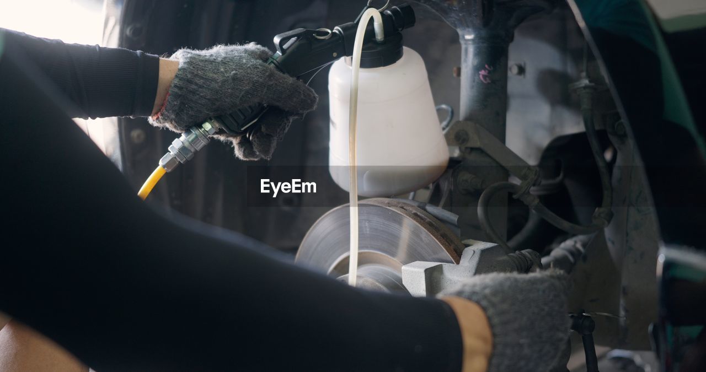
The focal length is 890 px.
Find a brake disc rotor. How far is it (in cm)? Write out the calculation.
Pixel: (378, 242)
Opposite edges: (299, 249), (458, 238)
Apparent size = sqrt((458 - 299)**2 + (249 - 238)**2) = 159 px
Actual size ~ 20.1 cm
Distance from the camera = focal length * actual size / apparent size = 890 * 20.1 / 159 = 112.5 cm
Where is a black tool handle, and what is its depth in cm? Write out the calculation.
Pixel: (312, 58)
Opposite edges: (209, 120), (406, 4)
Apparent size = sqrt((406 - 209)**2 + (120 - 4)**2) = 229 px
Actual size ~ 27.1 cm
Distance from the camera = focal length * actual size / apparent size = 890 * 27.1 / 229 = 105.3 cm
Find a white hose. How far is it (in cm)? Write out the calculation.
Pixel: (352, 135)
Opposite edges: (348, 283), (367, 10)
Apparent size = sqrt((367 - 348)**2 + (283 - 10)**2) = 274 px
Actual size ~ 30.9 cm
Distance from the camera = focal length * actual size / apparent size = 890 * 30.9 / 274 = 100.4 cm
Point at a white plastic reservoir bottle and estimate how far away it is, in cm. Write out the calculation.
Pixel: (386, 126)
Opposite edges: (373, 53), (396, 194)
Apparent size = sqrt((396 - 373)**2 + (194 - 53)**2) = 143 px
Actual size ~ 17.8 cm
Distance from the camera = focal length * actual size / apparent size = 890 * 17.8 / 143 = 110.8 cm
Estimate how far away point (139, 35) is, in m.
1.286
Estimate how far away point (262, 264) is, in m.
0.720
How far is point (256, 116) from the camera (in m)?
1.064
